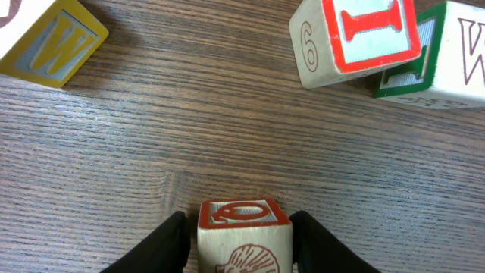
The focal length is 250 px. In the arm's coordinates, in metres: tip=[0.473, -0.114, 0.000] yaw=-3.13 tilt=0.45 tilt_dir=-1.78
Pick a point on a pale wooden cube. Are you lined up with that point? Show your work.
Pale wooden cube: pixel (244, 242)
Where the gripper would land: (241, 224)
Offset right in the picture ≈ -0.001 m
Offset up in the picture ≈ 0.002 m
Picture right, in the arm's axes = (cos(yaw), sin(yaw)) = (cos(-3.13), sin(-3.13)) = (-1.000, -0.012)
Picture up, in the arm's axes = (-sin(yaw), cos(yaw)) = (0.012, -1.000)
Move = offset right × picture right + offset up × picture up = -0.001 × (-1.000, -0.012) + 0.002 × (0.012, -1.000) = (0.001, -0.002) m
New position = tip + move = (0.473, -0.114) + (0.001, -0.002) = (0.474, -0.116) m
Length of the move = √(0.001² + (-0.002)²) = 0.002 m
Lined up (within 0.02 m)? 0.002 < 0.02, so yes
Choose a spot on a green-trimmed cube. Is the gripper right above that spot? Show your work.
Green-trimmed cube: pixel (447, 64)
Where the gripper would land: (241, 224)
Offset right in the picture ≈ 0.066 m
Offset up in the picture ≈ 0.059 m
Picture right, in the arm's axes = (cos(yaw), sin(yaw)) = (cos(-3.13), sin(-3.13)) = (-1.000, -0.012)
Picture up, in the arm's axes = (-sin(yaw), cos(yaw)) = (0.012, -1.000)
Move = offset right × picture right + offset up × picture up = 0.066 × (-1.000, -0.012) + 0.059 × (0.012, -1.000) = (-0.065, -0.060) m
New position = tip + move = (0.473, -0.114) + (-0.065, -0.060) = (0.408, -0.174) m
Length of the move = √((-0.065)² + (-0.060)²) = 0.088 m
Lined up (within 0.02 m)? 0.088 ≥ 0.02, so no
